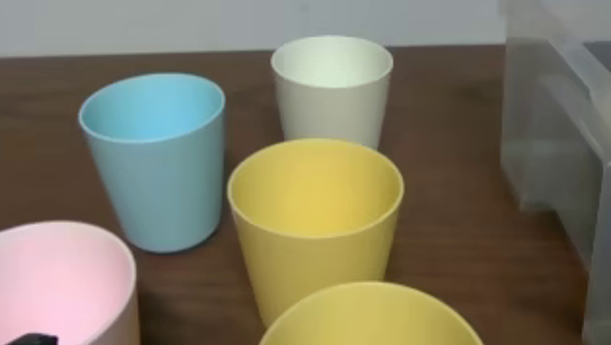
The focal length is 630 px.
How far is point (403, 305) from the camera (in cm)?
22.5
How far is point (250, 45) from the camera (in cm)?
59.7
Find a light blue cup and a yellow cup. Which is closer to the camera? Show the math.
Light blue cup: pixel (154, 117), depth: about 36.4 cm
Yellow cup: pixel (314, 190), depth: about 31.8 cm
Compare the depths: 31.8 < 36.4
Answer: yellow cup
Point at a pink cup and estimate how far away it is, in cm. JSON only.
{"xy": [41, 277], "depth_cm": 25.9}
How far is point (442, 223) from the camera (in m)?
0.389
